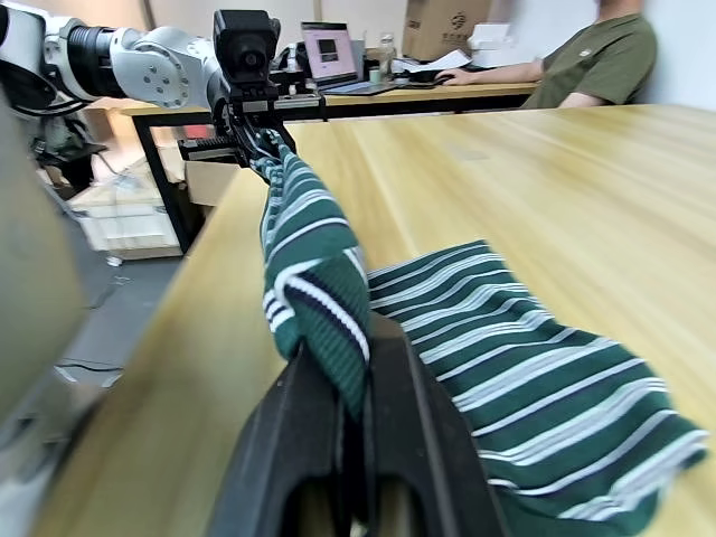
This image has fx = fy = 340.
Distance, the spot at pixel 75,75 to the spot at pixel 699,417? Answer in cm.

54.5 cm

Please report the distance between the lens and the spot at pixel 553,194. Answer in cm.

42.4 cm

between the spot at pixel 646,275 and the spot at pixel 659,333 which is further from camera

The spot at pixel 646,275

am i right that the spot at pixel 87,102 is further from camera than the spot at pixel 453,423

Yes

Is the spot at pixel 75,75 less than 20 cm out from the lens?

No

